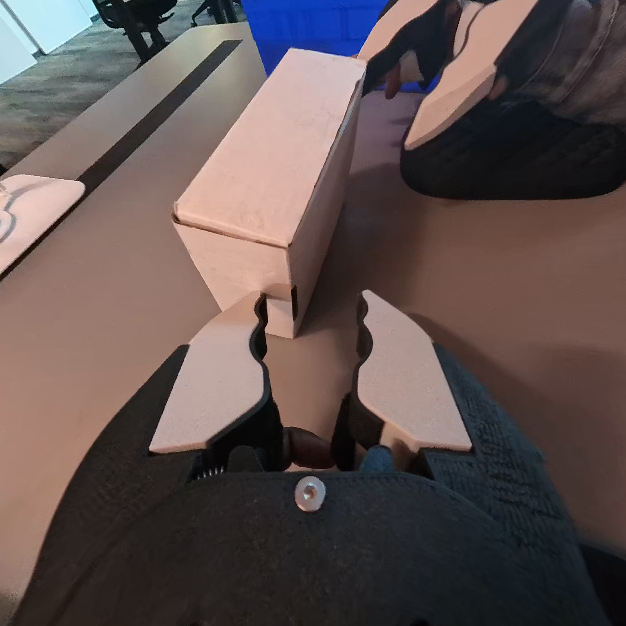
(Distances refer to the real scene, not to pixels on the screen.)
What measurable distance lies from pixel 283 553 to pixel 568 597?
0.045 meters

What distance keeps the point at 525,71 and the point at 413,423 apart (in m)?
0.281

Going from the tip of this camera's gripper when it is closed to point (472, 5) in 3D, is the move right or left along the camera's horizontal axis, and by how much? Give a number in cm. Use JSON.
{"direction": "right", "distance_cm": 10.5}

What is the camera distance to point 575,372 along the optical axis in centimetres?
16.0

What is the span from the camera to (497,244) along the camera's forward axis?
0.211 m

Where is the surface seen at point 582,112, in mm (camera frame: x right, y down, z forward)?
(234, -174, 228)

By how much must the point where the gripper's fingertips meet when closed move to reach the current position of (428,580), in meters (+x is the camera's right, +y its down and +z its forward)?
(0.018, 0.050, -0.104)

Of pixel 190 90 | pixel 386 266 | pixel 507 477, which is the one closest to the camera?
pixel 507 477

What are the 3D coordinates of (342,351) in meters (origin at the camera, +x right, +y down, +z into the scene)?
(0.021, 0.027, 0.186)

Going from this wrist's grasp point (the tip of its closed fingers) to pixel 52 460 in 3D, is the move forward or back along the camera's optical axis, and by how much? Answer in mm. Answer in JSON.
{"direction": "forward", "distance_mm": 34}

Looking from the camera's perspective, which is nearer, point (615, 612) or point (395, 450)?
point (395, 450)

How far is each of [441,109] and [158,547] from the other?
0.726ft

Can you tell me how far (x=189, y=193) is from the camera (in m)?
0.113

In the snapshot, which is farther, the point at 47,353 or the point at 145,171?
the point at 145,171

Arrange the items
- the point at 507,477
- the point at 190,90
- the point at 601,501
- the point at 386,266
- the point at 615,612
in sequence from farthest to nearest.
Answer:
the point at 190,90 → the point at 386,266 → the point at 601,501 → the point at 615,612 → the point at 507,477

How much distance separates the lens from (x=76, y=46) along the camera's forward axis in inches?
128.44

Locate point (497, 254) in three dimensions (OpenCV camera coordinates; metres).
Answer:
(0.145, -0.046, 0.207)

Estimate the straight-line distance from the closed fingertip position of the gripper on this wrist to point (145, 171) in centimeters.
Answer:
33.6

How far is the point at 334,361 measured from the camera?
18.4cm

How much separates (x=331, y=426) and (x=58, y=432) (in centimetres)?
19.4

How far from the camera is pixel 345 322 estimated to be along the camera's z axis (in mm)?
197

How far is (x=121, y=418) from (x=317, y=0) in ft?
1.454

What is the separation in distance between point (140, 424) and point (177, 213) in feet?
0.271

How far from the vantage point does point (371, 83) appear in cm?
19.1

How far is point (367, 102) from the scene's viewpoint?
34.1 centimetres

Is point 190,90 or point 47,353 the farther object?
point 190,90

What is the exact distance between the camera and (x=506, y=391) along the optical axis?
6.29 inches
